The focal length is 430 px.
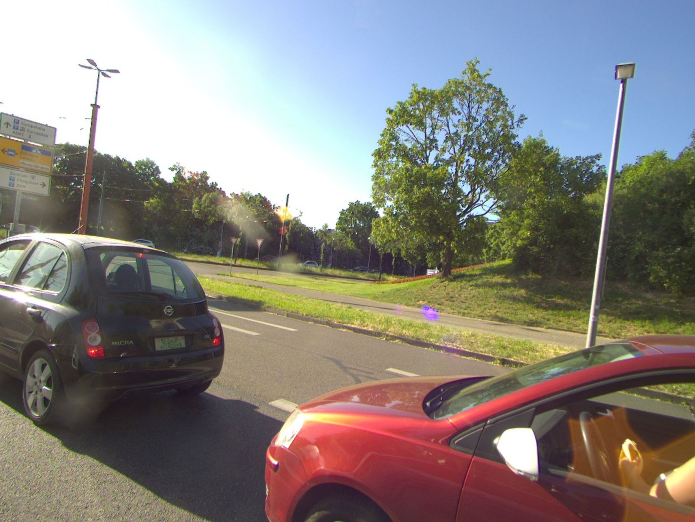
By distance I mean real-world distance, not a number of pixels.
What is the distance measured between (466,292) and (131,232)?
62.5m

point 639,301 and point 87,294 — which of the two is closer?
point 87,294

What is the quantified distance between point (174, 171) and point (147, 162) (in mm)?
4550

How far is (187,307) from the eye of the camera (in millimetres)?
4041

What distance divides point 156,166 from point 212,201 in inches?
968

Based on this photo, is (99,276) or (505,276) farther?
(505,276)

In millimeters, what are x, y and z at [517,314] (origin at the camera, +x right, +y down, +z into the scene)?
(6798, 2053, 17273)

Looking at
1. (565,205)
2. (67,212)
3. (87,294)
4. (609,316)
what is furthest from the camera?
(67,212)

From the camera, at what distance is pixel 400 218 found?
20427 mm

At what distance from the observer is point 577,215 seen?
20153 mm

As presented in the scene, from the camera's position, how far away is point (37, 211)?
64.3 m

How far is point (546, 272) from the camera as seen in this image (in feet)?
67.5

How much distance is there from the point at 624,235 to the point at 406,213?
31.1ft

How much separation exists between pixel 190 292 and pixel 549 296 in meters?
17.8

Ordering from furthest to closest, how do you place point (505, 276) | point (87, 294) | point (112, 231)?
point (112, 231) > point (505, 276) > point (87, 294)

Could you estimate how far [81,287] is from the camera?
136 inches

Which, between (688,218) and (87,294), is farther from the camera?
(688,218)

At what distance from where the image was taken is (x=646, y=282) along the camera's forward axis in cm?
1798

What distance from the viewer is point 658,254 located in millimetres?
17670

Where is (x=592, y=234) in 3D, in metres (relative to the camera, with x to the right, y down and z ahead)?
(11.31, -1.17, 20.10)

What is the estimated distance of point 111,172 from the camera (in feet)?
208

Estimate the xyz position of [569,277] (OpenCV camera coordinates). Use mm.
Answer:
(10330, 762, 20173)

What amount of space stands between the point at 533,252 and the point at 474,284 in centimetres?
319
